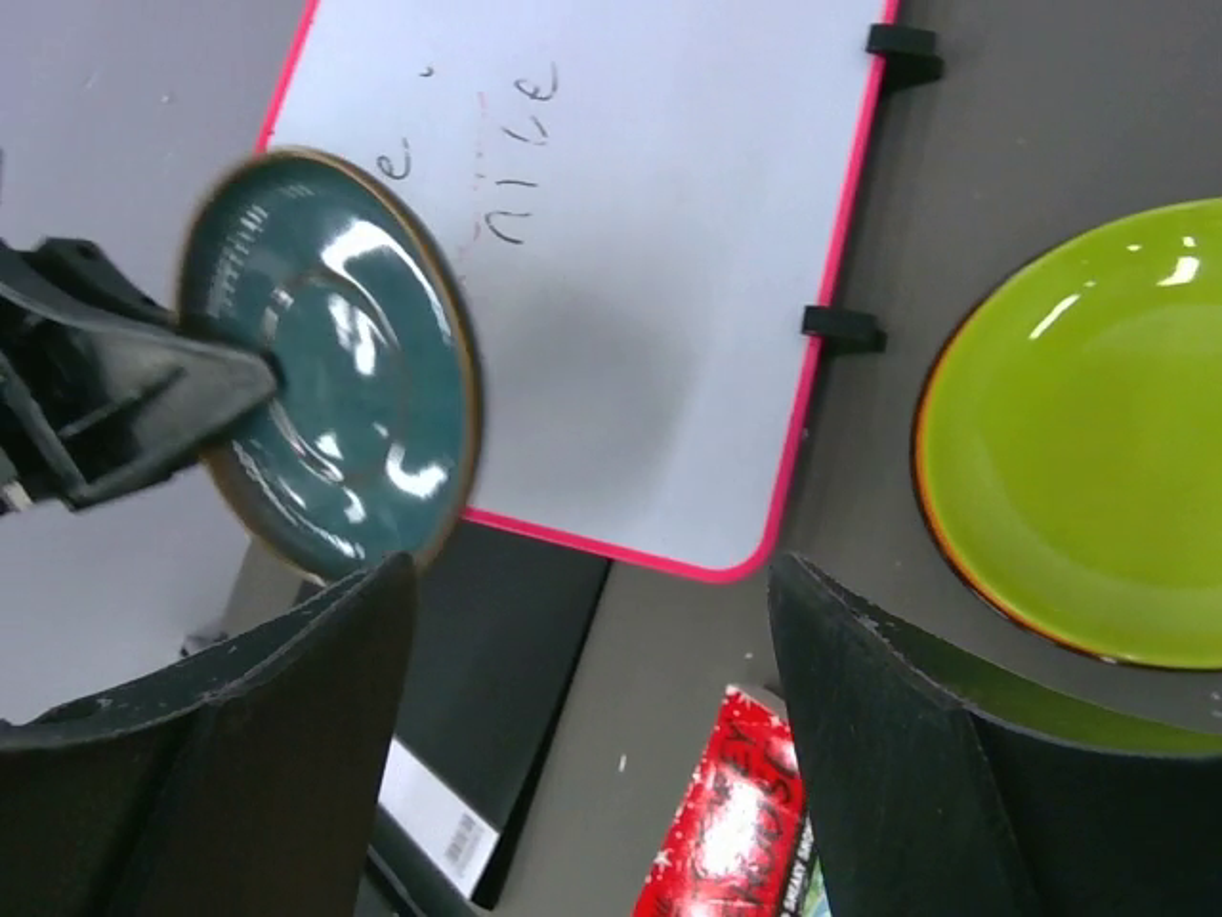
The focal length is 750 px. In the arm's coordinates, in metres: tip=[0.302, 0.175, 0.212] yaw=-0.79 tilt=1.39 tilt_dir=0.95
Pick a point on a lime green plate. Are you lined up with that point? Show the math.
Lime green plate: pixel (1066, 434)
Spot straight below the gripper: (943, 688)
Error right in the picture ~ 0.065 m
Error up in the picture ~ 0.079 m
Picture right, in the arm's axes = (cos(yaw), sin(yaw)) = (cos(-0.79), sin(-0.79)) = (0.704, -0.710)
Picture up, in the arm's axes = (-sin(yaw), cos(yaw)) = (0.710, 0.704)
Move = error right * picture right + error up * picture up = 0.065 * (0.704, -0.710) + 0.079 * (0.710, 0.704) = (0.102, 0.009) m
Goal = tip + move = (0.302, 0.175) + (0.102, 0.009) = (0.404, 0.184) m
Length of the move = sqrt(0.102**2 + 0.009**2) = 0.102 m
Lined up (within 0.02 m)? 0.102 >= 0.02, so no
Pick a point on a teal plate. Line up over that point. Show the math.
Teal plate: pixel (312, 272)
Spot straight below the gripper: (943, 688)
Error right in the picture ~ -0.098 m
Error up in the picture ~ 0.111 m
Picture right, in the arm's axes = (cos(yaw), sin(yaw)) = (cos(-0.79), sin(-0.79)) = (0.704, -0.710)
Picture up, in the arm's axes = (-sin(yaw), cos(yaw)) = (0.710, 0.704)
Move = error right * picture right + error up * picture up = -0.098 * (0.704, -0.710) + 0.111 * (0.710, 0.704) = (0.010, 0.148) m
Goal = tip + move = (0.302, 0.175) + (0.010, 0.148) = (0.312, 0.323) m
Length of the move = sqrt(0.010**2 + 0.148**2) = 0.148 m
Lined up before the move (within 0.02 m)? 0.148 >= 0.02, so no
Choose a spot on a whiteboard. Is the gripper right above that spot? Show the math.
Whiteboard: pixel (631, 170)
Spot straight below the gripper: (943, 688)
Error right in the picture ~ -0.069 m
Error up in the picture ~ 0.236 m
Picture right, in the arm's axes = (cos(yaw), sin(yaw)) = (cos(-0.79), sin(-0.79)) = (0.704, -0.710)
Picture up, in the arm's axes = (-sin(yaw), cos(yaw)) = (0.710, 0.704)
Move = error right * picture right + error up * picture up = -0.069 * (0.704, -0.710) + 0.236 * (0.710, 0.704) = (0.119, 0.215) m
Goal = tip + move = (0.302, 0.175) + (0.119, 0.215) = (0.421, 0.390) m
Length of the move = sqrt(0.119**2 + 0.215**2) = 0.246 m
Lined up (within 0.02 m)? 0.246 >= 0.02, so no
